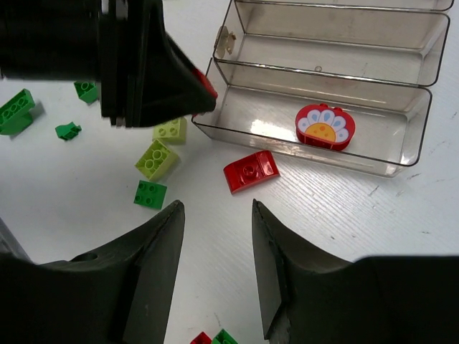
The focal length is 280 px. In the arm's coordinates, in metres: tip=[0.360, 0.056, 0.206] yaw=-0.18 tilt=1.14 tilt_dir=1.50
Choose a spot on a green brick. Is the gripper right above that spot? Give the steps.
Green brick: at (171, 132)
Where the gripper would land: (264, 228)
Offset right in the picture ~ -0.117 m
Offset up in the picture ~ 0.125 m
Picture right, in the arm's axes = (cos(yaw), sin(yaw)) = (cos(-0.18), sin(-0.18)) = (0.984, -0.179)
Picture up, in the arm's axes = (-sin(yaw), cos(yaw)) = (0.179, 0.984)
Move = offset right * picture right + offset up * picture up = -0.117 * (0.984, -0.179) + 0.125 * (0.179, 0.984) = (-0.093, 0.144) m
Goal = tip + move = (0.360, 0.056) + (-0.093, 0.144) = (0.267, 0.200) m
Distance to move = sqrt((-0.093)**2 + 0.144**2) = 0.171 m
Lined up (within 0.02 m)? 0.171 >= 0.02, so no
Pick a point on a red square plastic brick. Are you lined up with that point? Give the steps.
Red square plastic brick: at (257, 168)
Where the gripper would land: (264, 228)
Offset right in the picture ~ -0.006 m
Offset up in the picture ~ 0.070 m
Picture right, in the arm's axes = (cos(yaw), sin(yaw)) = (cos(-0.18), sin(-0.18)) = (0.984, -0.179)
Picture up, in the arm's axes = (-sin(yaw), cos(yaw)) = (0.179, 0.984)
Move = offset right * picture right + offset up * picture up = -0.006 * (0.984, -0.179) + 0.070 * (0.179, 0.984) = (0.007, 0.070) m
Goal = tip + move = (0.360, 0.056) + (0.007, 0.070) = (0.367, 0.126) m
Distance to move = sqrt(0.007**2 + 0.070**2) = 0.070 m
Lined up (within 0.02 m)? 0.070 >= 0.02, so no
